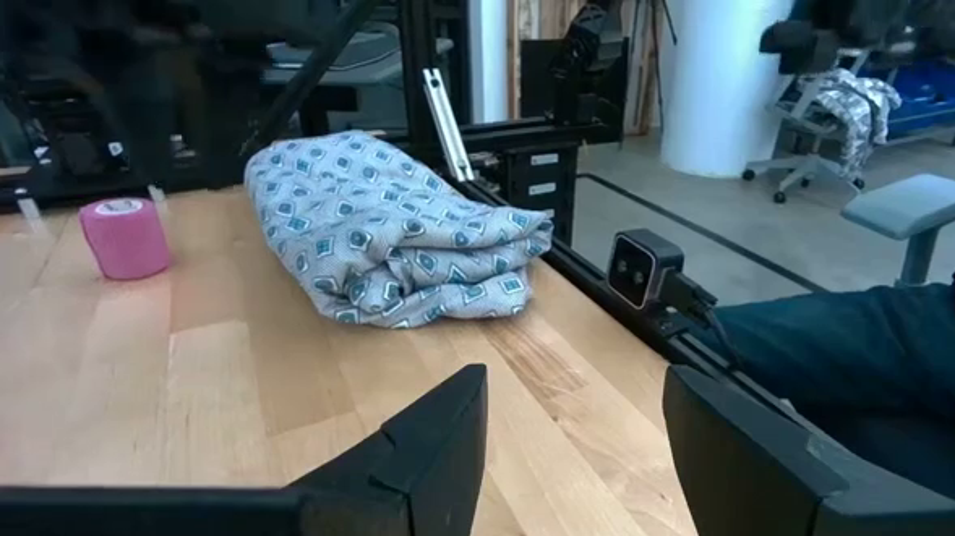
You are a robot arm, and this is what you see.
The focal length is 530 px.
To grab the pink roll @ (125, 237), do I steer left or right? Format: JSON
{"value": "left"}
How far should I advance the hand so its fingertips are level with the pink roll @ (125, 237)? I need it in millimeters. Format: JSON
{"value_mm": 285}
